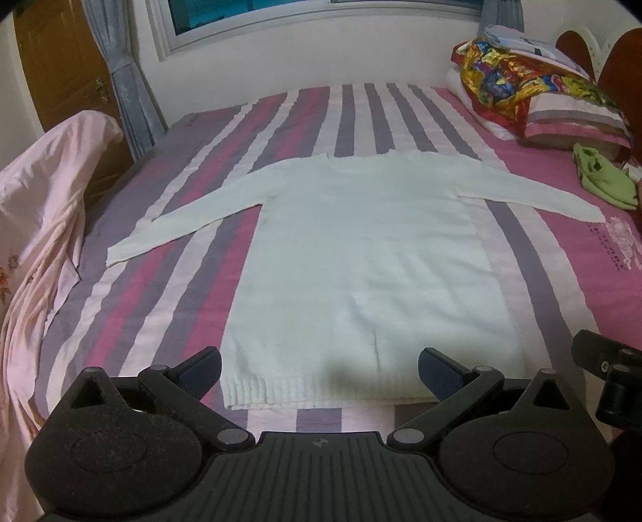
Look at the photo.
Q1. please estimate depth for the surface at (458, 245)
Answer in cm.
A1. 42.3 cm.

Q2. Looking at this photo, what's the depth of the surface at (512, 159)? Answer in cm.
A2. 60.3 cm.

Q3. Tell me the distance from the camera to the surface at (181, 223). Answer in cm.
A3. 57.6 cm.

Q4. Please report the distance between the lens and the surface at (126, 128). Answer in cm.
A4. 117.2 cm.

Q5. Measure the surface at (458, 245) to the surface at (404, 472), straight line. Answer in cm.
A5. 42.9 cm.

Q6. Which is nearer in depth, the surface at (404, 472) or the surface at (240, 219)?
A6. The surface at (404, 472).

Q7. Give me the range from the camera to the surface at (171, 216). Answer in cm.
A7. 60.8 cm.

